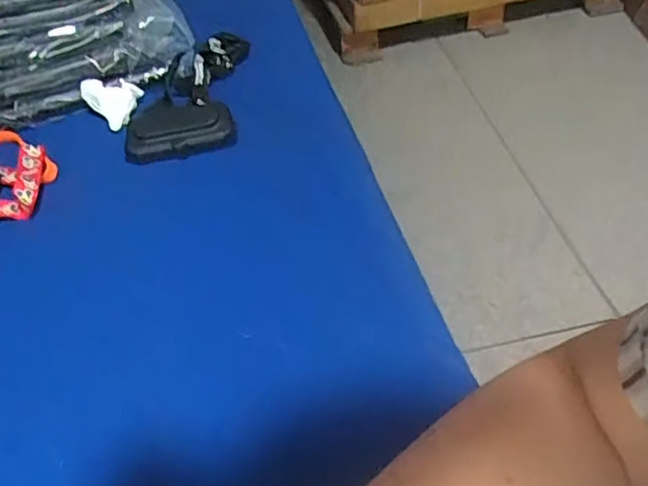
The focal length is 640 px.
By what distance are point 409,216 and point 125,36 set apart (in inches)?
39.29

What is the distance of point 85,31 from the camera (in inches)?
26.43

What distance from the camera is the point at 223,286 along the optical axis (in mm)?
515

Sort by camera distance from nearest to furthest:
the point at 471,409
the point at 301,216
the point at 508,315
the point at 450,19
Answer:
the point at 471,409 → the point at 301,216 → the point at 508,315 → the point at 450,19

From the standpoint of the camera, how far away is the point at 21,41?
2.171 feet

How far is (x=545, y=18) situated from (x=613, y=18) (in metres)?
0.251

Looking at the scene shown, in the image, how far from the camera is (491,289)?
1442 mm

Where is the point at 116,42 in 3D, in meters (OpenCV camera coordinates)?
(-0.224, -0.216, 0.687)

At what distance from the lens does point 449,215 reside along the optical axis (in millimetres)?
1589

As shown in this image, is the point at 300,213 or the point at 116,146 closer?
the point at 300,213

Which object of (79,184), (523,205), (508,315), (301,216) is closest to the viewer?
(301,216)

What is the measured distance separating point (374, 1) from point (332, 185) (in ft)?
5.556

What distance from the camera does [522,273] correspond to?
147.9 cm

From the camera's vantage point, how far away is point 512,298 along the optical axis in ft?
4.706

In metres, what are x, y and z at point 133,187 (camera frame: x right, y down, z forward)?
(-0.182, -0.053, 0.608)

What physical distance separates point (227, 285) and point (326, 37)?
1888mm

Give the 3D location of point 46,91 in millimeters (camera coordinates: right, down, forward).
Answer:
(-300, -163, 686)

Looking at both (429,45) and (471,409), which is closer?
(471,409)

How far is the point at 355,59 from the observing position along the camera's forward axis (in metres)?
2.313

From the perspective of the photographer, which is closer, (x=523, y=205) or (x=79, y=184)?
(x=79, y=184)

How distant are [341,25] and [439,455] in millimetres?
2063

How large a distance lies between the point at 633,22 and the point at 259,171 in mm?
2183

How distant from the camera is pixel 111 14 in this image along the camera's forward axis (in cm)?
67.0
